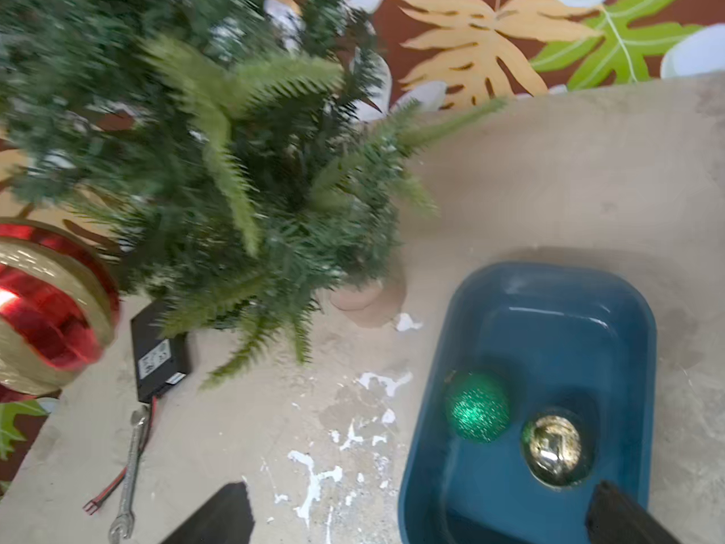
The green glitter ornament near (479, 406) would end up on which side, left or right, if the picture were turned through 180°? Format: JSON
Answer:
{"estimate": "left"}
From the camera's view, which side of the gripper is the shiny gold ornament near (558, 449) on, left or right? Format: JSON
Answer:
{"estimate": "right"}
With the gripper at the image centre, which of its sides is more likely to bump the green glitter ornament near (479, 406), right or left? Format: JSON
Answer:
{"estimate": "right"}
